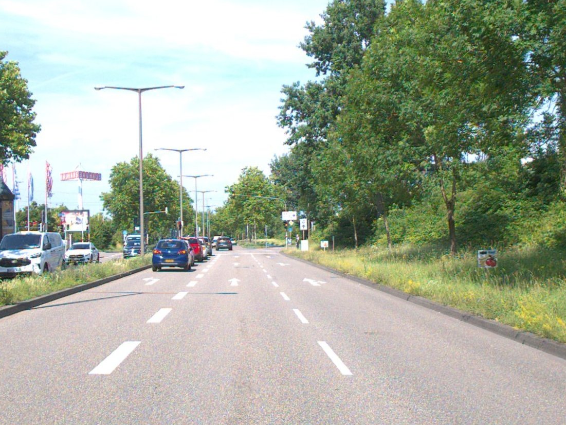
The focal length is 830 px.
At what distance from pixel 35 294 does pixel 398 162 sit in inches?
637

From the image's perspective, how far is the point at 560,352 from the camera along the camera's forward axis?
1148cm

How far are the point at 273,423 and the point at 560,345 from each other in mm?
5907

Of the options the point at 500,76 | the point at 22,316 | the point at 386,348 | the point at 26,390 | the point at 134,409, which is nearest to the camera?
the point at 134,409

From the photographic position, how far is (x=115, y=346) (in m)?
12.0

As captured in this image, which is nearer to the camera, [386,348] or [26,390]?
[26,390]

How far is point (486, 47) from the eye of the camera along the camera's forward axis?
17.5m

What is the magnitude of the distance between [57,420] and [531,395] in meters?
4.63

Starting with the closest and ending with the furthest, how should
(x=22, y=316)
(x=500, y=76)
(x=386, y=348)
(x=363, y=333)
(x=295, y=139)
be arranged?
(x=386, y=348)
(x=363, y=333)
(x=22, y=316)
(x=500, y=76)
(x=295, y=139)

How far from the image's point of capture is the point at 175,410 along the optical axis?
24.4 ft

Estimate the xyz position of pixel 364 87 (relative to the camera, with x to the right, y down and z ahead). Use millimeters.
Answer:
(3164, -4593, 32471)

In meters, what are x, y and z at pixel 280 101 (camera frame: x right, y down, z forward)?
(-0.23, -8.96, 71.03)

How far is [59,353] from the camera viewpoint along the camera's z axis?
36.8ft

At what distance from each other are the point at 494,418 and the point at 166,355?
5132 mm

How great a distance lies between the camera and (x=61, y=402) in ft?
25.7

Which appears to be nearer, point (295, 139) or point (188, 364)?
point (188, 364)

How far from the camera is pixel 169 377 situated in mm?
9352

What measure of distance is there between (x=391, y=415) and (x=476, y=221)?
32909mm

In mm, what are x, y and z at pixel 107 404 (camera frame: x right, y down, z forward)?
(-1663, 1734, 7760)

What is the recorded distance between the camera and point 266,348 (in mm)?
11971

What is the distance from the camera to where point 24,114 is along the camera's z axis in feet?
144

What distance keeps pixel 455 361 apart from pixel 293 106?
58646 millimetres

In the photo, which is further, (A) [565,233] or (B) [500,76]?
(A) [565,233]
